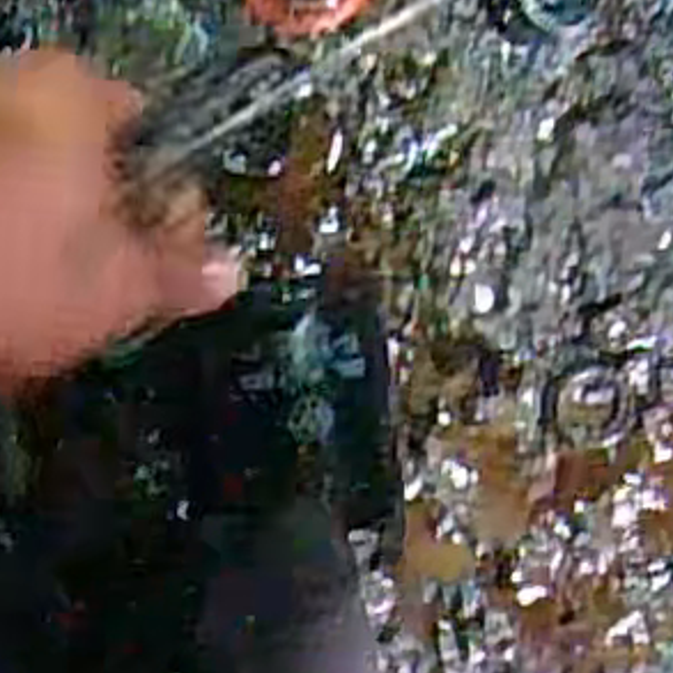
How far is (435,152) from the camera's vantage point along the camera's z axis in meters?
0.517

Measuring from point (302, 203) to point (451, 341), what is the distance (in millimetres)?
72

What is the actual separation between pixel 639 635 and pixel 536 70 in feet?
0.686

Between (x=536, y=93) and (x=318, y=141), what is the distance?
7.8 cm

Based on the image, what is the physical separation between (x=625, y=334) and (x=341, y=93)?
0.434 feet

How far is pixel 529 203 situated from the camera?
1.704ft

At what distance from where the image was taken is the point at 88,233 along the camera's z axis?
0.343 meters

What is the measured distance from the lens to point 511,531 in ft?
1.743

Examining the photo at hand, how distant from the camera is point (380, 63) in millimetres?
514

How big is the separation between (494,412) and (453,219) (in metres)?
0.071

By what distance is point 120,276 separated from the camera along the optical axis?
1.157ft

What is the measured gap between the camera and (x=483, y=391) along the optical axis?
52.4 cm

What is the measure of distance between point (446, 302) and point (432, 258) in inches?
0.64

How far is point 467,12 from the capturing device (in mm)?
512

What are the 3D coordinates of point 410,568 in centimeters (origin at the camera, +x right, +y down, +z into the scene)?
(2.7, 8.6, 52.9)

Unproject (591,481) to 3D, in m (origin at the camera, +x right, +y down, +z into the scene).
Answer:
(0.093, 0.053, 0.529)

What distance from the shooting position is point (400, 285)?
0.522 m

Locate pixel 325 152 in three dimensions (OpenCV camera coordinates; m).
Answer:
(-0.004, -0.064, 0.515)
